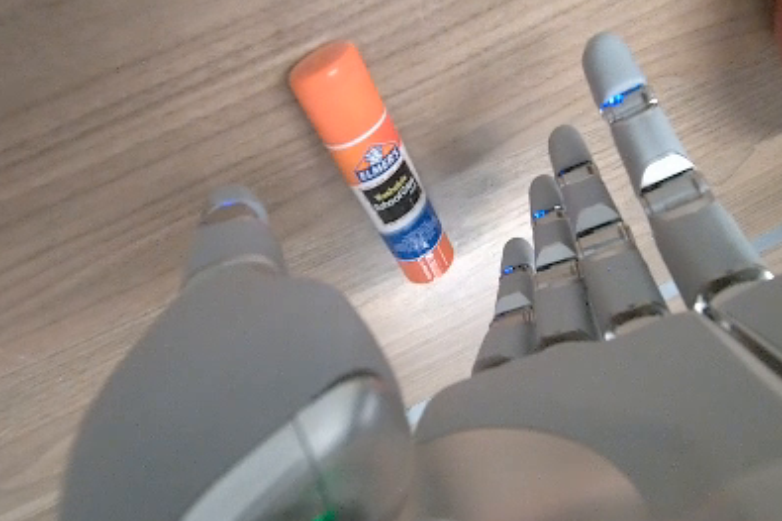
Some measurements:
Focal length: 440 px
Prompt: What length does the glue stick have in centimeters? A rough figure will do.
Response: 11 centimetres

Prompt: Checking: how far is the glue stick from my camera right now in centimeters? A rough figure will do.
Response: 17 centimetres

